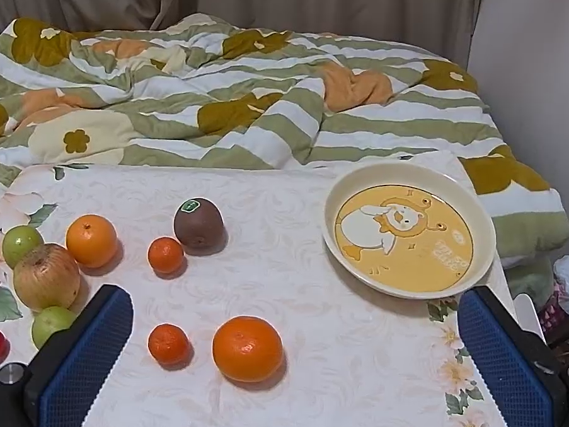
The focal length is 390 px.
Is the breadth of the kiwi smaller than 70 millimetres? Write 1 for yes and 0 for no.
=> 1
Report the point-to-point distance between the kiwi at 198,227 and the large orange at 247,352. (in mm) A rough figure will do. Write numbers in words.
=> One hundred fifty millimetres.
